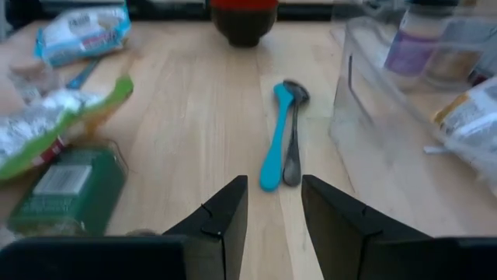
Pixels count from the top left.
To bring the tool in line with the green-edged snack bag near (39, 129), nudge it left.
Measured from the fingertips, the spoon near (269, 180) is 11.4 centimeters away.
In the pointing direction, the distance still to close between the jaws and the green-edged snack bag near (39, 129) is 6.3 centimeters.
